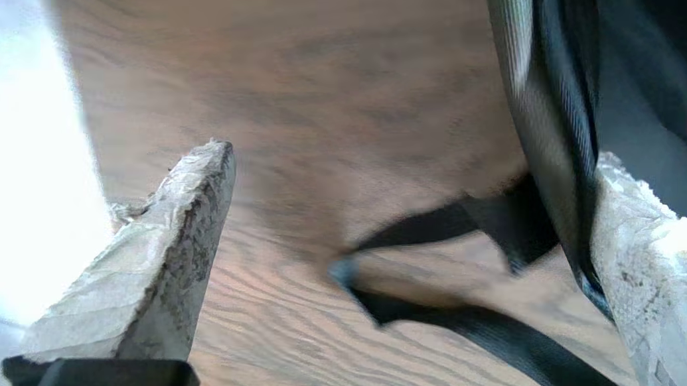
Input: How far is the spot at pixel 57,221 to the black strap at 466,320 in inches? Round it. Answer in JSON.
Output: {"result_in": 17}
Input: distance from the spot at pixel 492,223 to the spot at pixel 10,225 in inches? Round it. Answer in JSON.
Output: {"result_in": 21}
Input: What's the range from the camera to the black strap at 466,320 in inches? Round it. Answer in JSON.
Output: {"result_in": 11}
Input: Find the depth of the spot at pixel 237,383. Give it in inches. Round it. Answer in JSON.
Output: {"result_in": 16}
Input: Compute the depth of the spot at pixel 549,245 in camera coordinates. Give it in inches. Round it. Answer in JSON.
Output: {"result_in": 9}
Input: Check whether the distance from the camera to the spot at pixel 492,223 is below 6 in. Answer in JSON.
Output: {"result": false}
